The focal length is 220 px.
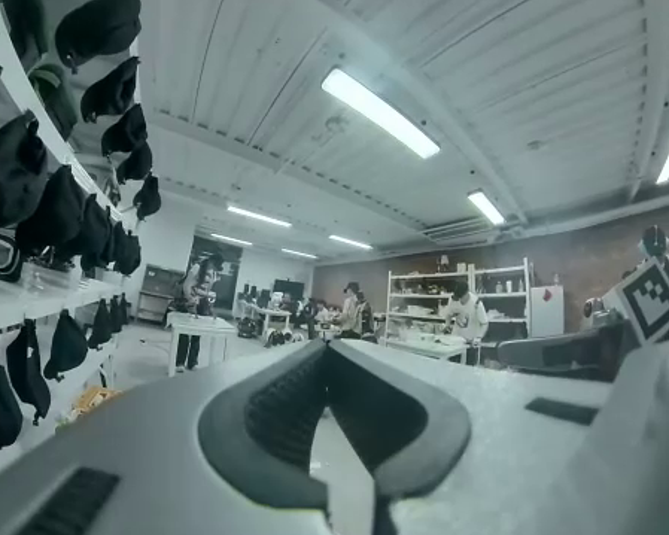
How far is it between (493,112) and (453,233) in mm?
2929

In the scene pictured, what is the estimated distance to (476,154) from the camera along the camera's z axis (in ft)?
6.12

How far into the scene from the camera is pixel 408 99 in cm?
156.0

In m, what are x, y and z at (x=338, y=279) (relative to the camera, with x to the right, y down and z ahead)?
(0.121, 0.322, 6.031)

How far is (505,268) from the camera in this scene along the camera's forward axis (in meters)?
3.39

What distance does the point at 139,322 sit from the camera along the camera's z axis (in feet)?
12.03

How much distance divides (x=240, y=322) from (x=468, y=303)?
15.236ft

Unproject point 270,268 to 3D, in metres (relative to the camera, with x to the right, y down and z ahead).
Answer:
(-1.575, 0.057, 5.421)

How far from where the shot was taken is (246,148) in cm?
236.1

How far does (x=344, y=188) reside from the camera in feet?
10.78

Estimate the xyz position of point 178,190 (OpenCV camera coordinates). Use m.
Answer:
(-2.963, -1.393, 3.508)

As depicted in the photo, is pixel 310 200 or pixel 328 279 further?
pixel 328 279

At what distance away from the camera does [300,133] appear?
7.079 ft

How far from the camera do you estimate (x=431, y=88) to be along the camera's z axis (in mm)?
1321

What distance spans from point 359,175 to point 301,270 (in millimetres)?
3399

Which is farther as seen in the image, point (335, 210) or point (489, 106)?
point (335, 210)

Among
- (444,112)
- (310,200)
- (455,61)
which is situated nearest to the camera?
(455,61)

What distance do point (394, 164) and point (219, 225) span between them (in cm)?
393.9

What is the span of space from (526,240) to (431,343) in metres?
2.99

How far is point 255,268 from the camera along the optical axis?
5.21 meters

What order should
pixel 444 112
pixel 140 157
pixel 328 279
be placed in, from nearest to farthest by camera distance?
pixel 140 157 < pixel 444 112 < pixel 328 279

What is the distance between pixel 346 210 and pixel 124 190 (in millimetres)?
4395

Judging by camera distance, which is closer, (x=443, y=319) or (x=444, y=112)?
(x=444, y=112)
